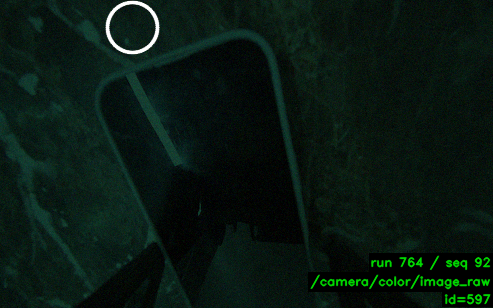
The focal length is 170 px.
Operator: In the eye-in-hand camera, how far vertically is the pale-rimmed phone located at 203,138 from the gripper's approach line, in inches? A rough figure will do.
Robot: up: 2
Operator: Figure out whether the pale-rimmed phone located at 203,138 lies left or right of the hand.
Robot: left
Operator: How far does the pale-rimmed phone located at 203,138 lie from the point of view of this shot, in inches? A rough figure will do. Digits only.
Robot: 3
